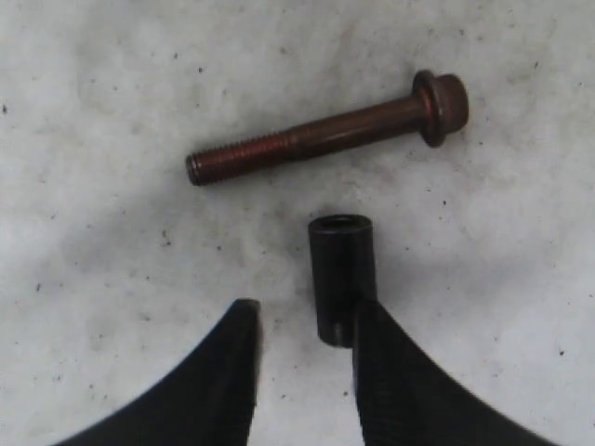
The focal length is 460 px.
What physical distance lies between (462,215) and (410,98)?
42 mm

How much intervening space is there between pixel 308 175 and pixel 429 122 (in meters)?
0.035

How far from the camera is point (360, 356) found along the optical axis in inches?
4.11

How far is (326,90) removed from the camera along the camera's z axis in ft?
0.414

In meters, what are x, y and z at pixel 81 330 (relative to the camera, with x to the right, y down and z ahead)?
(-0.061, 0.036, 0.130)

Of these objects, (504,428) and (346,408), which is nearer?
(504,428)

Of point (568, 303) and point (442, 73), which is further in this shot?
point (568, 303)

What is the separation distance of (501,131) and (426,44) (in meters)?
0.034

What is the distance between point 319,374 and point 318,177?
0.204 ft

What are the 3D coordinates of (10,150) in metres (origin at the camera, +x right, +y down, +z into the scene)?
(-0.073, -0.014, 0.119)

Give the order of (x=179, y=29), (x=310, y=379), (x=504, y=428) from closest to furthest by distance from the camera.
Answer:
(x=504, y=428) → (x=179, y=29) → (x=310, y=379)

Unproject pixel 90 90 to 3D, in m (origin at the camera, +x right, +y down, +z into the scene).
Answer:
(-0.053, -0.029, 0.118)

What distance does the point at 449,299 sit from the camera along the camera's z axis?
0.144 m

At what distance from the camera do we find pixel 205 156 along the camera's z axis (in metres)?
0.119

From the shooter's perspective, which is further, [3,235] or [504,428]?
[3,235]

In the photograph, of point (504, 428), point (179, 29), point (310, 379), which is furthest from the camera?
point (310, 379)

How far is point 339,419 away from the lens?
147 mm

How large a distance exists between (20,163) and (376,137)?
0.092 m

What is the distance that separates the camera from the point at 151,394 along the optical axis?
0.243 feet

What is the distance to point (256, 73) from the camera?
12.3 centimetres

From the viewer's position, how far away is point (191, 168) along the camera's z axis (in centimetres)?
11.9

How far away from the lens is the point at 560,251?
5.75 inches

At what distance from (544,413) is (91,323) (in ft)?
0.490
